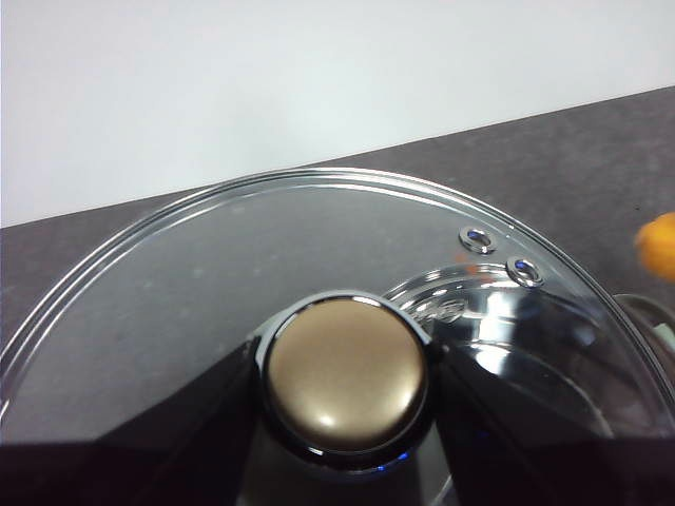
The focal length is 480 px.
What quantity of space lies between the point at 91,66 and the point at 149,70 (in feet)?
0.25

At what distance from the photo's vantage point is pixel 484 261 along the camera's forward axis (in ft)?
0.63

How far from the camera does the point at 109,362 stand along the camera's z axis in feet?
0.57

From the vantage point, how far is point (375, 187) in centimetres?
21.3

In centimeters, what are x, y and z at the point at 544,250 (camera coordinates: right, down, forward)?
(8.1, -0.1, 19.6)

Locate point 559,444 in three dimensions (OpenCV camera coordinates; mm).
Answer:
(32, 28, 72)

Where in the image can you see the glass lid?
[189,274]

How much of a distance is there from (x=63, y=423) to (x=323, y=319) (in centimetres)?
11.0

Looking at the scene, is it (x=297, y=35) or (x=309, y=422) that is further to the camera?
(x=297, y=35)

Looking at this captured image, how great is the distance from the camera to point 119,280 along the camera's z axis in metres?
0.18

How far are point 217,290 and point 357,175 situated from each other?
0.08 meters

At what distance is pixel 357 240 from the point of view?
202 millimetres

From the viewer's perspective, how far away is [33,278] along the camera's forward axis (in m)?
0.67

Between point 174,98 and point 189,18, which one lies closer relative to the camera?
point 189,18

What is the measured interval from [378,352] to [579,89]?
0.94m

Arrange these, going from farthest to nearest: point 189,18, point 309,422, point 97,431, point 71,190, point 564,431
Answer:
point 71,190 → point 189,18 → point 97,431 → point 309,422 → point 564,431

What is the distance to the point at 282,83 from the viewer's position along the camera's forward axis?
74.5cm

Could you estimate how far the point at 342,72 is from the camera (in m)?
0.76
